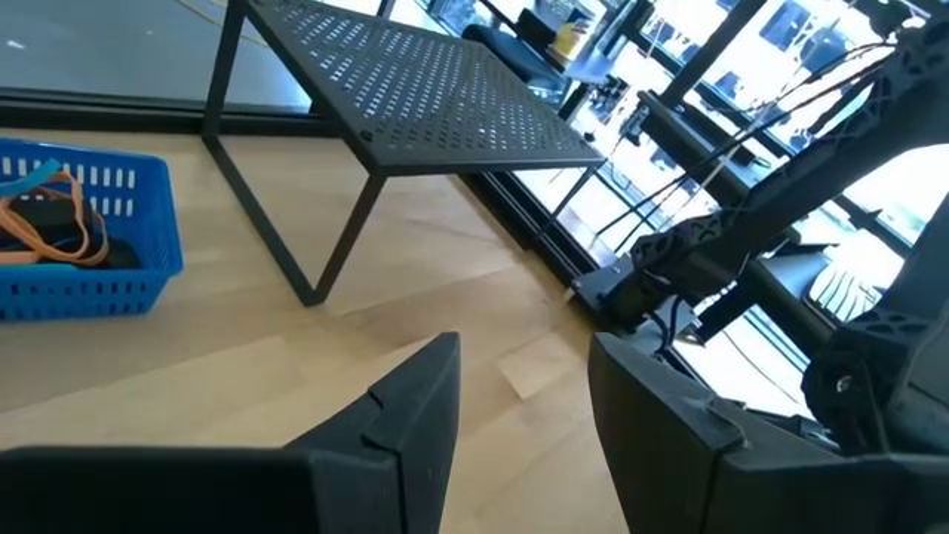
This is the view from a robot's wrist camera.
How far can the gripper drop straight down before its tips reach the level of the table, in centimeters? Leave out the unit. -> 24.7
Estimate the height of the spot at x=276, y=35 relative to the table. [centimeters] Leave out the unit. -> 15.1
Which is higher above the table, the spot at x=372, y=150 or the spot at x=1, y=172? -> spot at x=372, y=150
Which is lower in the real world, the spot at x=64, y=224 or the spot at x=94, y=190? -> spot at x=94, y=190
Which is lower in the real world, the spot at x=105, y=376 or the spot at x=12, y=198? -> spot at x=105, y=376
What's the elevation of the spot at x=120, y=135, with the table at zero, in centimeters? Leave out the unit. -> 0.0
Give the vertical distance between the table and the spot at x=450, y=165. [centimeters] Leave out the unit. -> 15.0
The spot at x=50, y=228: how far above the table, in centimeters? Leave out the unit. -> 4.8
